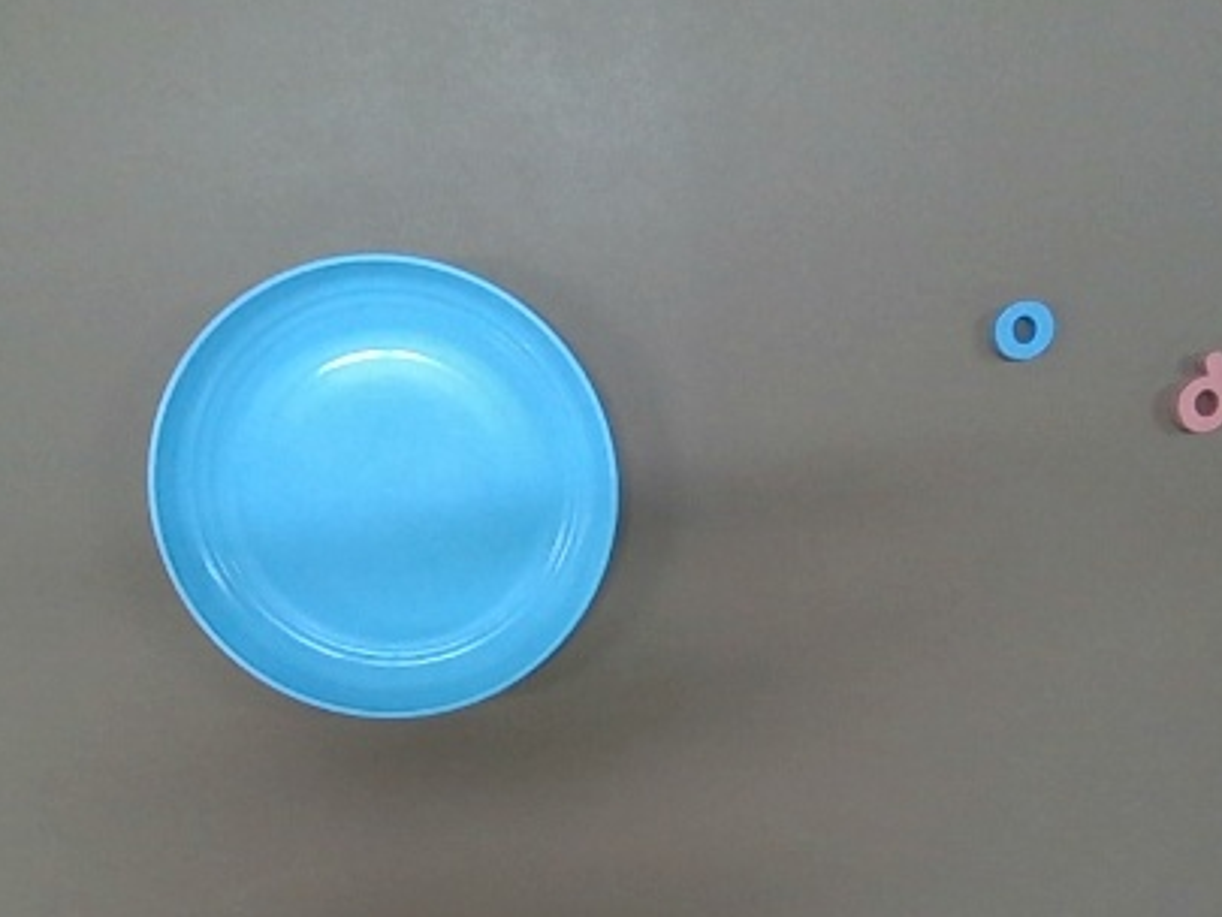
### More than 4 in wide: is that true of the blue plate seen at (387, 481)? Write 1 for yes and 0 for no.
1

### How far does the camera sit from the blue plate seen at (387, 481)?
approx. 511 mm

